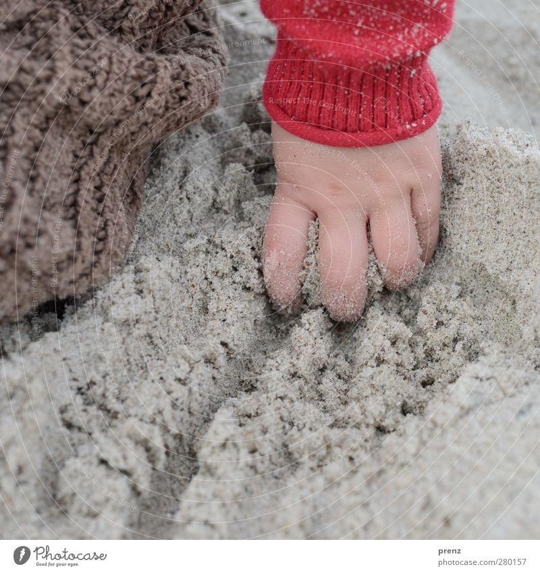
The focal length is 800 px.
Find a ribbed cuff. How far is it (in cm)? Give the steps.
Pixel: (349, 98)
Edge pixels: (263, 92), (441, 106)
Apparent size = sqrt((441 - 263)**2 + (106 - 92)**2) = 179 px
Real size ~ 6.0 cm
Depth = focal length * real size / apparent size = 800 * 6.0 / 179 = 26.8 cm
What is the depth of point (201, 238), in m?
0.294
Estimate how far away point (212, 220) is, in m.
0.305
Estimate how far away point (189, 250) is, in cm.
29.0
